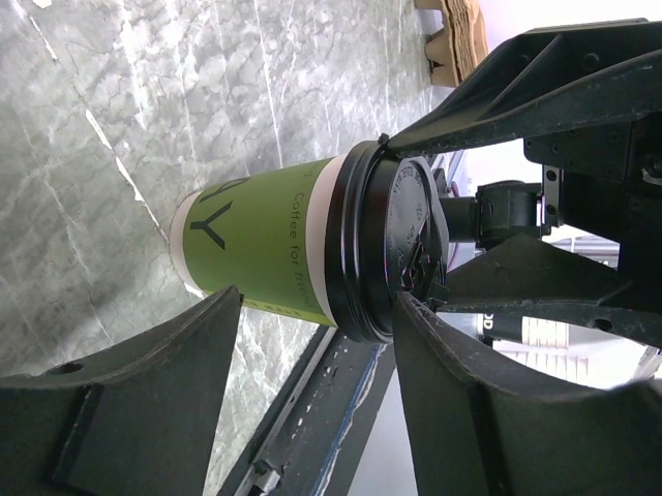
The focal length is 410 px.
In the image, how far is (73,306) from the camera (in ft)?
0.562

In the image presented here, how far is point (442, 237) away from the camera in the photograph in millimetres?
203

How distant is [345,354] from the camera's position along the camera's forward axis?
1.233 feet

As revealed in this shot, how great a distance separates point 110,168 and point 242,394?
15.8 centimetres

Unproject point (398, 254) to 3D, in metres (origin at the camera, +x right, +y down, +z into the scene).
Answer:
(0.027, 0.002, 0.156)

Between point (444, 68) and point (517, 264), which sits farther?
point (444, 68)

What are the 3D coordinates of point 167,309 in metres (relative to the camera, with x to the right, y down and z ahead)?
(-0.085, 0.031, 0.212)

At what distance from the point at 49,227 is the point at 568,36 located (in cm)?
21.7

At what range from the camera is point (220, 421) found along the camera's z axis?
0.244 metres

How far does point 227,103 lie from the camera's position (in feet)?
0.812

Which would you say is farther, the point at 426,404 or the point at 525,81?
the point at 525,81

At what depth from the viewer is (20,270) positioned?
0.155 metres

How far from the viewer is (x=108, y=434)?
0.064 m

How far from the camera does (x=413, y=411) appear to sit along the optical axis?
0.112 meters

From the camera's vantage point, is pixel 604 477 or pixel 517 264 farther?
pixel 517 264

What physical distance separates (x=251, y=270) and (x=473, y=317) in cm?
78.4

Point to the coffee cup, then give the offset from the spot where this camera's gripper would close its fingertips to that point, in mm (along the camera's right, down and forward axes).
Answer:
[264, 248], offset (-21, -19, 17)

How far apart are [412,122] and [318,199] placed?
0.422 metres
